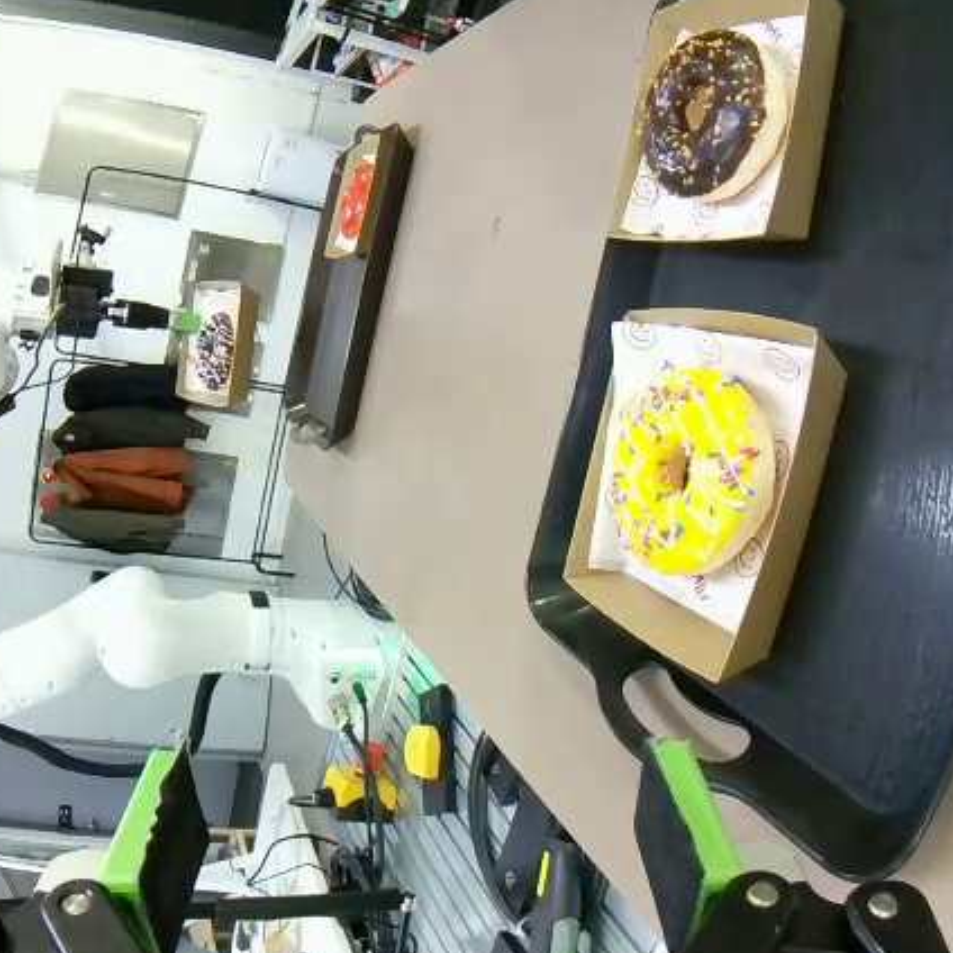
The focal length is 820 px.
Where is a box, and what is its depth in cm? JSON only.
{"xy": [700, 643], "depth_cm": 33.0}
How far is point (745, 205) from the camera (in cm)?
32.9
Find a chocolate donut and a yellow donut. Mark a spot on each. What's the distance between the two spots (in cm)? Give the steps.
Chocolate donut: at (715, 79), depth: about 32.7 cm
Yellow donut: at (691, 495), depth: about 33.3 cm
Offset across the image: about 20.3 cm
Depth offset = 33.3 - 32.7 = 0.6 cm
Straight-line distance = sqrt(offset across the image^2 + depth offset^2) = sqrt(20.3^2 + 0.6^2) = 20.3 cm
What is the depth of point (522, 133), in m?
0.598
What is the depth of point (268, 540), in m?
4.593
